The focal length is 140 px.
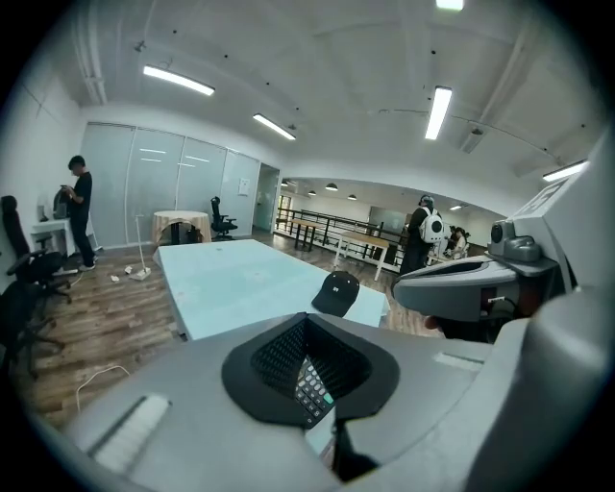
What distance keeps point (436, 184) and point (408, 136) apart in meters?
1.368

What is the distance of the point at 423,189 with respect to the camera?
2798mm

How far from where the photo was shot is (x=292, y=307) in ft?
1.770

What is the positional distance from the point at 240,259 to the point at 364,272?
2897mm

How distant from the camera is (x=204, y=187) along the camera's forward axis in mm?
2877

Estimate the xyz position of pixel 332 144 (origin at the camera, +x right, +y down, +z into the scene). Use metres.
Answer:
(0.766, -2.963, 3.815)

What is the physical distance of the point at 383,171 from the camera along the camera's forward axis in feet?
10.604

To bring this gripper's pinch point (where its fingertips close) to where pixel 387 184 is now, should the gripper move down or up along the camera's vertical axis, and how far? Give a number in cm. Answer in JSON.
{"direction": "up", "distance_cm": 156.2}

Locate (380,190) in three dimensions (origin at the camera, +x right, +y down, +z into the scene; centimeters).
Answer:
(266.6, -191.3, 475.3)

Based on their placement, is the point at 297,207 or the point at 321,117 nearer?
the point at 321,117

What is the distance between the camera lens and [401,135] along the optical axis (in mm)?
2776

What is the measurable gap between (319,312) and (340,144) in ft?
14.948

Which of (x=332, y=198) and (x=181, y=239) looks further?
(x=332, y=198)

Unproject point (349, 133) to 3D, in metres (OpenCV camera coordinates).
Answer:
(1.225, -3.159, 3.466)

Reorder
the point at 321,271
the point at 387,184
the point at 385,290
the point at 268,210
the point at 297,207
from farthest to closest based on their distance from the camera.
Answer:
the point at 297,207
the point at 268,210
the point at 387,184
the point at 385,290
the point at 321,271

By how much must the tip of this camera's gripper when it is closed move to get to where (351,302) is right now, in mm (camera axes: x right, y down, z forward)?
(179, 193, 457)

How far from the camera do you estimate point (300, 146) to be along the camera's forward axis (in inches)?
173.17

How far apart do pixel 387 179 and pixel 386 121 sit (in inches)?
57.17

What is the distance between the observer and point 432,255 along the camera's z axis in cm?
268.3

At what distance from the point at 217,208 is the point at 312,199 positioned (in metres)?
3.750

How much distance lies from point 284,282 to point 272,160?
4.741 metres

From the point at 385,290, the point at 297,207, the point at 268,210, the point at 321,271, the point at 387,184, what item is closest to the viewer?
the point at 321,271

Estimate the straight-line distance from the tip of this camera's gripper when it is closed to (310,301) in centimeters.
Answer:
52.5

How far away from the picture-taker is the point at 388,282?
2.764 meters

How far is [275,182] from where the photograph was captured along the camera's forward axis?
484.0 cm

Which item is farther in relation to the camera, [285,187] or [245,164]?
[285,187]

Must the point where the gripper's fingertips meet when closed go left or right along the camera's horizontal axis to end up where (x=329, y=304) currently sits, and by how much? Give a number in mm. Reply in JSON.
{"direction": "right", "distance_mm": 83}
